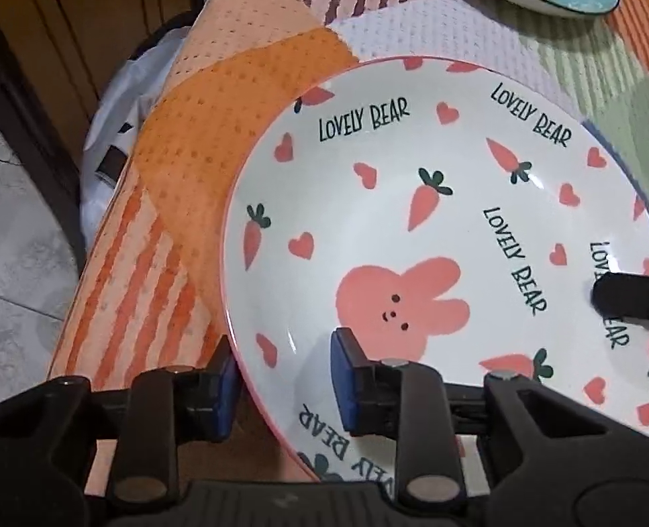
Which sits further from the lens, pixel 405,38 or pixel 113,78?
pixel 113,78

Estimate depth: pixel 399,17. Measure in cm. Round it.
27

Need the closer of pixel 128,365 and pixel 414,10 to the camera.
pixel 128,365

